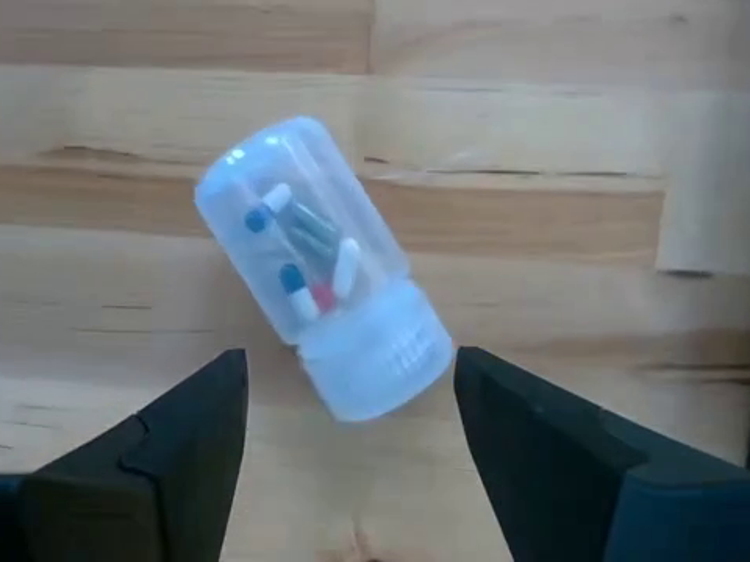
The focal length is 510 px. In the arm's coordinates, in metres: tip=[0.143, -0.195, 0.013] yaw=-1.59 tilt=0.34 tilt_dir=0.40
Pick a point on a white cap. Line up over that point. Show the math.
White cap: pixel (375, 352)
Where the gripper would land: (361, 367)
Offset right in the picture: about 0.003 m
Offset up in the picture: about 0.005 m
Picture right, in the arm's axes = (cos(yaw), sin(yaw)) = (cos(-1.59), sin(-1.59)) = (-0.019, -1.000)
Picture up, in the arm's axes = (-sin(yaw), cos(yaw)) = (1.000, -0.019)
Move = offset right * picture right + offset up * picture up = 0.003 * (-0.019, -1.000) + 0.005 * (1.000, -0.019) = (0.005, -0.003) m
Target = tip + move = (0.143, -0.195) + (0.005, -0.003) = (0.148, -0.198) m
Distance to move = sqrt(0.005^2 + (-0.003)^2) = 0.006 m
Lined up before the move (within 0.02 m)? 0.006 < 0.02, so yes
